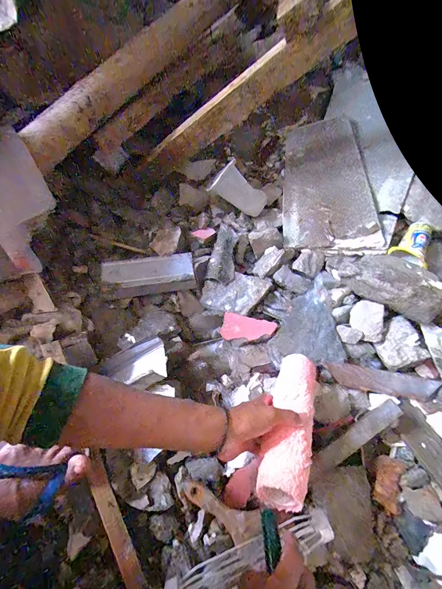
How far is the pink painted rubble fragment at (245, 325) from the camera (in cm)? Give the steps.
Endpoints: (223, 318), (276, 330)
Actual size ≈ 11.0 cm
Size in the image = √((276 - 223)² + (330 - 318)²) = 54 px
Focal length ≈ 270 px
Depth = focal length · actual size / size in the image = 270 · 11.0 / 54 = 55.0 cm
